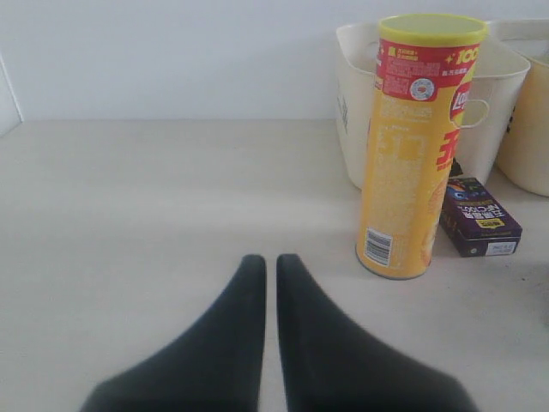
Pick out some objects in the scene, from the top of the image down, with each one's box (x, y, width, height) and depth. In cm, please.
yellow chip canister: [356, 15, 131, 264]; 27.5 cm
white plastic bin: [489, 20, 60, 176]; 46.2 cm
white plastic bin: [336, 23, 194, 165]; 46.0 cm
dark purple box: [440, 178, 82, 79]; 37.5 cm

